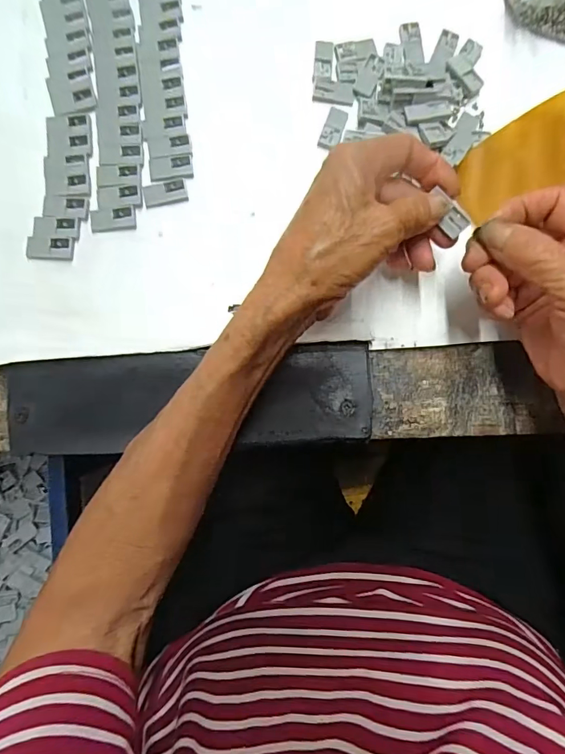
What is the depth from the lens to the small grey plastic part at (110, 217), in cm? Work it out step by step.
Edge pixels: (90, 221), (136, 217)
Real span across the line of sight ≈ 2.9 cm
Span in pixels = √((136 − 90)² + (221 − 217)²) = 46 px
Focal length ≈ 430 px
Depth = focal length × real span / span in pixels = 430 × 2.9 / 46 = 27.1 cm
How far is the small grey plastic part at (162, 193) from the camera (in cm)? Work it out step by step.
Edge pixels: (143, 198), (187, 189)
Real span across the line of sight ≈ 2.8 cm
Span in pixels = √((187 − 143)² + (198 − 189)²) = 45 px
Depth = focal length × real span / span in pixels = 430 × 2.8 / 45 = 26.8 cm
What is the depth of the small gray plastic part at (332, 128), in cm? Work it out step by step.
Edge pixels: (341, 109), (326, 150)
Real span across the line of sight ≈ 2.9 cm
Span in pixels = √((341 − 326)² + (150 − 109)²) = 44 px
Depth = focal length × real span / span in pixels = 430 × 2.9 / 44 = 28.3 cm
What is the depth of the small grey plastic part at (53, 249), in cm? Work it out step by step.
Edge pixels: (26, 246), (74, 251)
Real span across the line of sight ≈ 3.0 cm
Span in pixels = √((74 − 26)² + (251 − 246)²) = 48 px
Depth = focal length × real span / span in pixels = 430 × 3.0 / 48 = 26.9 cm
